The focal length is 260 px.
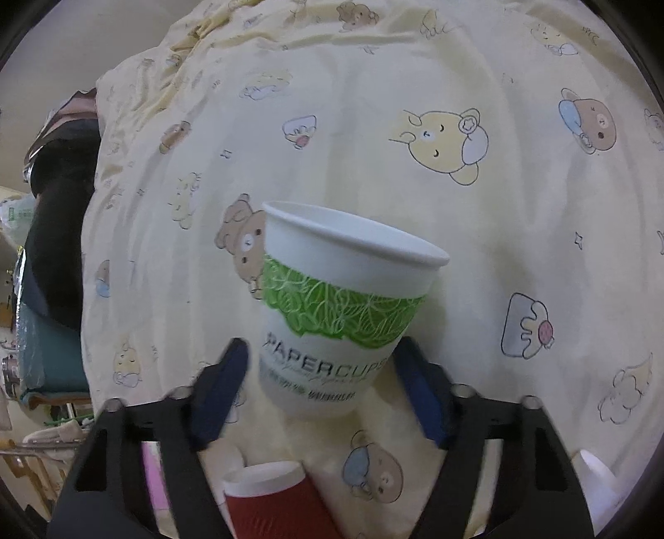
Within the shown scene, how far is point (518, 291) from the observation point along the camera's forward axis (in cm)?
8.7

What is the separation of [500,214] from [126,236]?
36.2 centimetres

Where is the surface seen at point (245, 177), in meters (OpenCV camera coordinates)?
(-0.056, -0.073, 0.173)

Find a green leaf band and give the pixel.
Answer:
(336, 307)

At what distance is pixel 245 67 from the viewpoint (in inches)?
8.58

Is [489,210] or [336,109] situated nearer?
[489,210]

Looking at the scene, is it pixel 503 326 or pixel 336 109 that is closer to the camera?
pixel 503 326

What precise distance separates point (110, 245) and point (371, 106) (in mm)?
355

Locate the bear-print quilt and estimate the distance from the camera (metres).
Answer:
(415,83), 0.126 metres

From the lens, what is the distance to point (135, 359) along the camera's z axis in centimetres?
22.9

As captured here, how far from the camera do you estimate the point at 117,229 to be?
261 millimetres

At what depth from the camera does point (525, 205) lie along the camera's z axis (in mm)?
86

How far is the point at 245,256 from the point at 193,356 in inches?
3.93

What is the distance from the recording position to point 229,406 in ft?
0.29

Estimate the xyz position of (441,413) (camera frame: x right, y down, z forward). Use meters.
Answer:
(0.038, 0.043, 0.065)

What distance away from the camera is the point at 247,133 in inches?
7.19

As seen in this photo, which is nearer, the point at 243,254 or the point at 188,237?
the point at 243,254

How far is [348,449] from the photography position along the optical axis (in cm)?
12.4

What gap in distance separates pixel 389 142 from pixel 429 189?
40 millimetres
